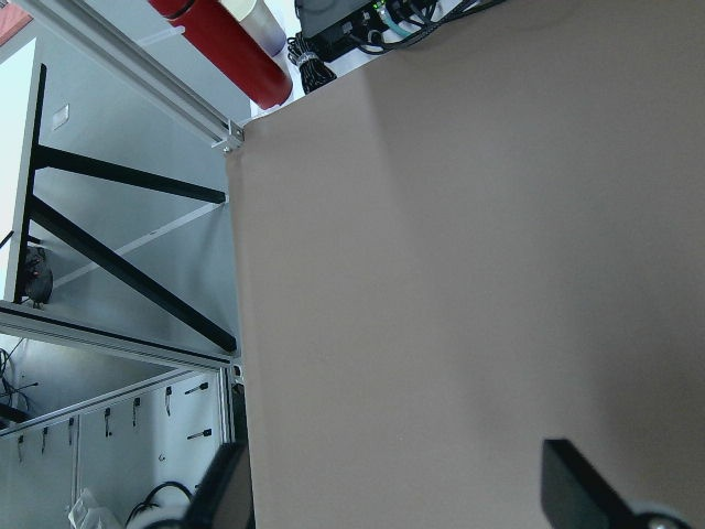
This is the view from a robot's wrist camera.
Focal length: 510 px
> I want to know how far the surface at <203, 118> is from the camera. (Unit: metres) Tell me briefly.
From where the picture was taken, the surface at <203, 118> is about 0.606 metres away.
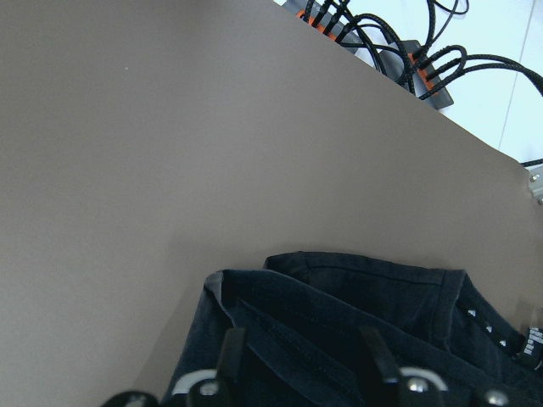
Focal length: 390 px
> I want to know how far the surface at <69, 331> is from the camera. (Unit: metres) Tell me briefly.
From where the picture was taken, the surface at <69, 331> is about 0.231 metres away.
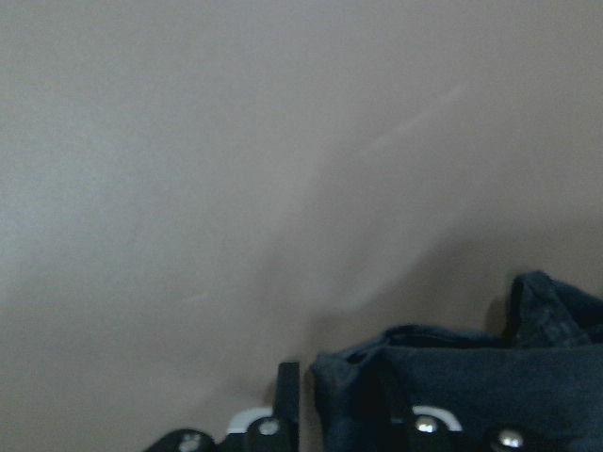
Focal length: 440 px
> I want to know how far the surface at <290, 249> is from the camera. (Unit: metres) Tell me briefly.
From where the picture was taken, the surface at <290, 249> is about 0.164 metres away.
